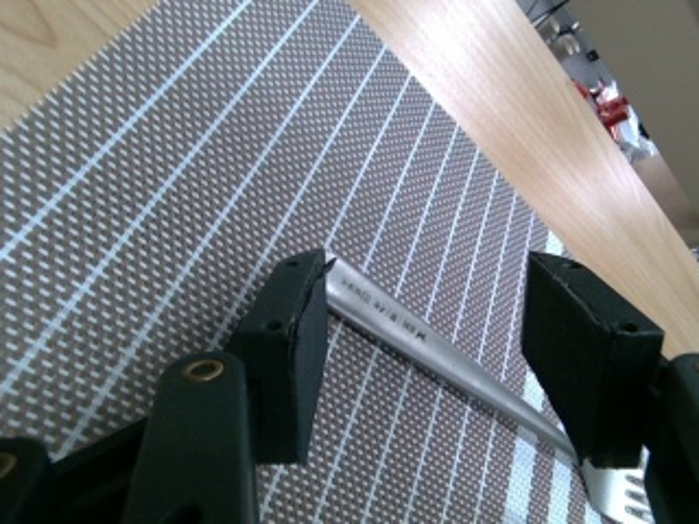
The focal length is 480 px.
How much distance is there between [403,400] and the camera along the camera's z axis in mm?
126

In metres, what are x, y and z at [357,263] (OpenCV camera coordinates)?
(0.002, 0.000, 0.130)

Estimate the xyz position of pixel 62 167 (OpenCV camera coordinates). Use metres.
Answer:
(-0.054, -0.018, 0.094)

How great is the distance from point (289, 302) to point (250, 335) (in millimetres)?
10

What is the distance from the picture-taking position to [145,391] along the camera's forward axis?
9.2cm

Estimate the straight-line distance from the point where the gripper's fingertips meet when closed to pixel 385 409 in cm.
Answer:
3.3

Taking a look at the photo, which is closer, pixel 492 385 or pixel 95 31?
pixel 95 31

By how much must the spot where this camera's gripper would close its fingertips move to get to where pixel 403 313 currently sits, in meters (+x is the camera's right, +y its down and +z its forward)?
(-0.004, 0.007, 0.019)

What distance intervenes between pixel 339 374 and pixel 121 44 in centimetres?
8.9

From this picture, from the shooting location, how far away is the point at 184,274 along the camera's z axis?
0.102m

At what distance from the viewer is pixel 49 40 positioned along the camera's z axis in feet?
0.323

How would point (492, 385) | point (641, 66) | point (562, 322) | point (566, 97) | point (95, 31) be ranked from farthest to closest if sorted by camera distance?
point (641, 66) > point (566, 97) > point (492, 385) > point (95, 31) > point (562, 322)

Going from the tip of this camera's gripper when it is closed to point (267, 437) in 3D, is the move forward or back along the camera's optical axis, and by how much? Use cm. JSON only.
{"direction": "back", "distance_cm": 3.9}

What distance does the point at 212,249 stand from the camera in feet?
0.349

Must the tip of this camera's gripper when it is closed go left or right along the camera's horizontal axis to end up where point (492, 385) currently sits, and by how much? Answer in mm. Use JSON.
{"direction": "right", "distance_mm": 26}

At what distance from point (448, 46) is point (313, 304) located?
147 mm

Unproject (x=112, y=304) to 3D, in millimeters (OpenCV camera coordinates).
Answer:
(-44, 8, 92)

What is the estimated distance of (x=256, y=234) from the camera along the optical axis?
4.48 inches

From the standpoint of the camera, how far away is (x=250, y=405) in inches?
2.54

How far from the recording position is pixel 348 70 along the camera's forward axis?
14.7 cm

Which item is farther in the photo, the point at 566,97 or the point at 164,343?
the point at 566,97

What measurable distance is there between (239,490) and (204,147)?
0.274 feet

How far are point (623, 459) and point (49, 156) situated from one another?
0.115m

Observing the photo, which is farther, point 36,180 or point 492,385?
point 492,385

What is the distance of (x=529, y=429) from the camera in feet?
0.499

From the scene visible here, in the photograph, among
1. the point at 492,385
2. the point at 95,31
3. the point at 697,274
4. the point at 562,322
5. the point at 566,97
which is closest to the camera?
the point at 562,322
